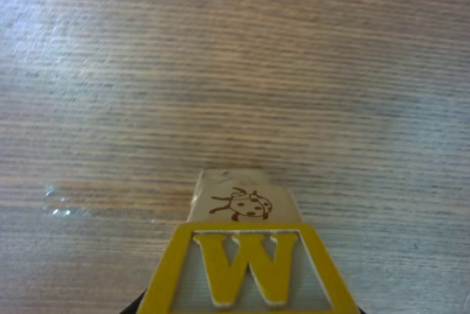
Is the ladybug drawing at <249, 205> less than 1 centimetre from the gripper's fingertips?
No.
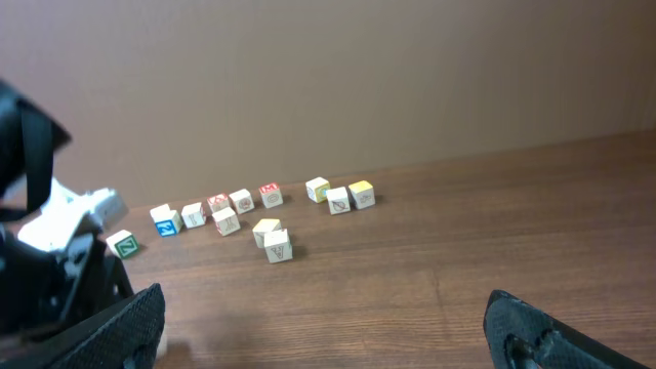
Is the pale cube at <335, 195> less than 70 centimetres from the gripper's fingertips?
Yes.
